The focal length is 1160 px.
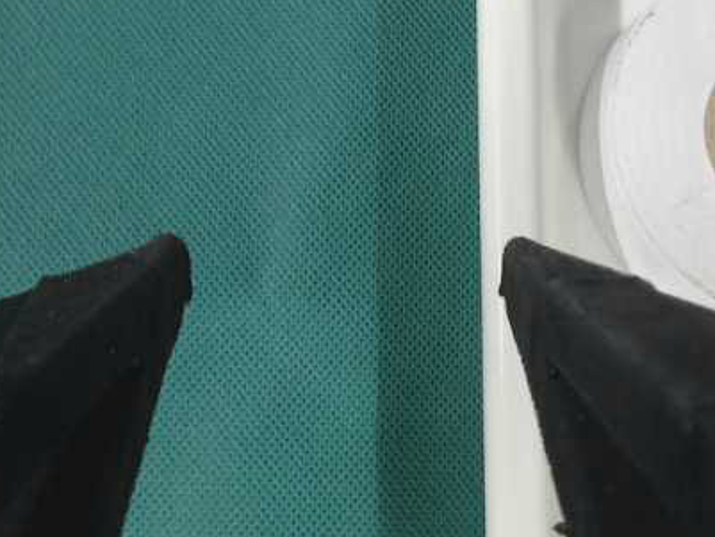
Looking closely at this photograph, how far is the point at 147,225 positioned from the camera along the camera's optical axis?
22.9 centimetres

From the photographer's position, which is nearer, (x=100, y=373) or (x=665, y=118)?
(x=100, y=373)

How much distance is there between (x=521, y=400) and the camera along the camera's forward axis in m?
0.196

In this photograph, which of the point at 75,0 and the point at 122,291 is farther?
the point at 75,0

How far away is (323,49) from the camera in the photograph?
23.9 centimetres

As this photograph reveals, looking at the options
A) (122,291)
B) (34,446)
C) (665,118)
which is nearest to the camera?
(34,446)

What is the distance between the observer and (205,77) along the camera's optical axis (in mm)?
235

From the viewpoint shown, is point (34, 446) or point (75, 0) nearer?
point (34, 446)

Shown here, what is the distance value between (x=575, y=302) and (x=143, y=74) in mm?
136

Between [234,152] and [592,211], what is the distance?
0.243 ft

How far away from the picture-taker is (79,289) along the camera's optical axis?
0.125 metres

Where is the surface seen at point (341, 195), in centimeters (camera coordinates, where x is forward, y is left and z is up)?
(23.5, 0.3, 1.5)

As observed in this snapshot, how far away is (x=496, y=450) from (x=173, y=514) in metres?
0.066

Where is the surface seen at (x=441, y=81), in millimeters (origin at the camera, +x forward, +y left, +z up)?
(241, -18, 39)

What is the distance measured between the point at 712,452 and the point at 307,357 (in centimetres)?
14.7

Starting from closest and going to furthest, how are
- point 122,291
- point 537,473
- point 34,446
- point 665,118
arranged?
1. point 34,446
2. point 122,291
3. point 537,473
4. point 665,118

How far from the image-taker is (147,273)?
0.441ft

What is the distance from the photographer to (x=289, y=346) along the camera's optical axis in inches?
9.01

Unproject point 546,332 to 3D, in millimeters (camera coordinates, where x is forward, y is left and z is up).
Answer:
(135, -22, -7)

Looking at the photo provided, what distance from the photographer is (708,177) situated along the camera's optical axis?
0.732 ft

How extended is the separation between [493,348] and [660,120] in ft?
0.201

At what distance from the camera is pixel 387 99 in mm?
239
